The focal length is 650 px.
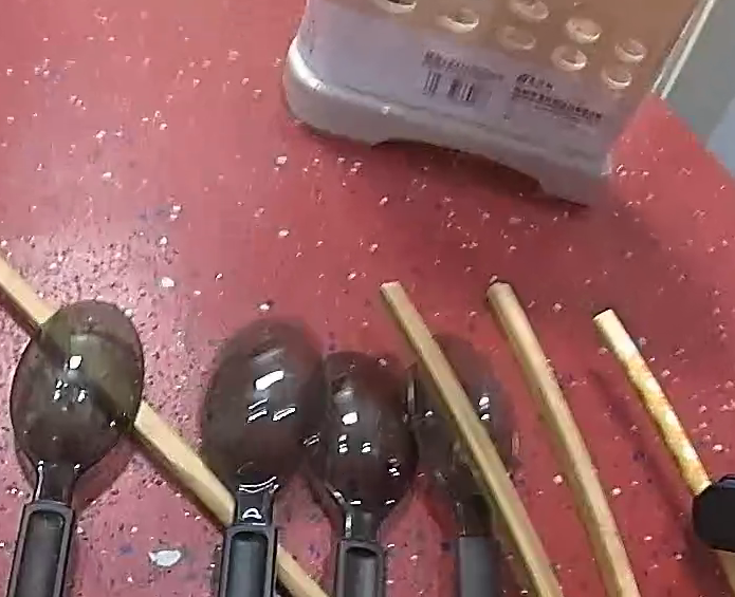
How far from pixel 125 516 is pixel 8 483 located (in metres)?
0.029

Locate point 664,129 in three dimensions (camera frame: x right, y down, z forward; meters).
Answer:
(0.229, -0.138, 0.451)

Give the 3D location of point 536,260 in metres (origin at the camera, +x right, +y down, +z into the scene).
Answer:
(0.067, -0.017, 0.254)

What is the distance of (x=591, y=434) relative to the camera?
0.648 feet

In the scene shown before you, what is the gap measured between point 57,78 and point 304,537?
23.0 cm

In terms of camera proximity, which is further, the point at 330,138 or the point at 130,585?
the point at 330,138

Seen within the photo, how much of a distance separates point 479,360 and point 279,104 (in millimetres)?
158

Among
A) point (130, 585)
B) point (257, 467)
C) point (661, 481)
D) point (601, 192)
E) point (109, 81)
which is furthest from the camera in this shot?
point (601, 192)

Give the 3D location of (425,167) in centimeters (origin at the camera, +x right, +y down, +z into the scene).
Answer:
(2.6, -5.6, 27.7)

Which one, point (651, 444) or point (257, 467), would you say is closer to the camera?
point (257, 467)

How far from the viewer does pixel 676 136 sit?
1.473 ft

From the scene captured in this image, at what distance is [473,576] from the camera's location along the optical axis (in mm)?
140

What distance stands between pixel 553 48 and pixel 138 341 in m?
0.198

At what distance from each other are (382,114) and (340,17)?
4.4 cm

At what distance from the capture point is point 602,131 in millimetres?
278

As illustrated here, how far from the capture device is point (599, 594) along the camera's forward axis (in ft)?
0.519

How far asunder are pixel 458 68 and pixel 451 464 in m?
0.165

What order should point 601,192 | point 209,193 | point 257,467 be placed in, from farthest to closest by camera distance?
point 601,192 → point 209,193 → point 257,467

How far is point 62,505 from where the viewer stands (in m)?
0.122

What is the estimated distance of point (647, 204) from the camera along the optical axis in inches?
13.25

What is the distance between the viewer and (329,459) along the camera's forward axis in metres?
0.150

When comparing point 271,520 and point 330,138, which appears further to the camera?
point 330,138

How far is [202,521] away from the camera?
0.450 feet
